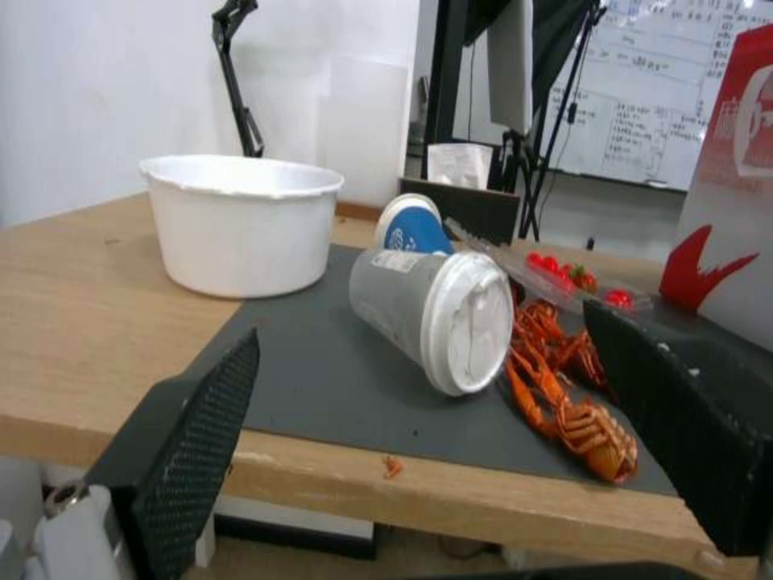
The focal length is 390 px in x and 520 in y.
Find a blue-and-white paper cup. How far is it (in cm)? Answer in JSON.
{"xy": [410, 229], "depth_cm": 44.9}
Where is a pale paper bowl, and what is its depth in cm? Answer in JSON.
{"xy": [241, 221], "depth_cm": 38.2}
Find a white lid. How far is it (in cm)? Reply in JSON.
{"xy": [435, 314], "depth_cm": 27.9}
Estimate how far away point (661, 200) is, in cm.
271.7
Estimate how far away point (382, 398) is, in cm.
30.6
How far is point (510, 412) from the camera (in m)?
0.305
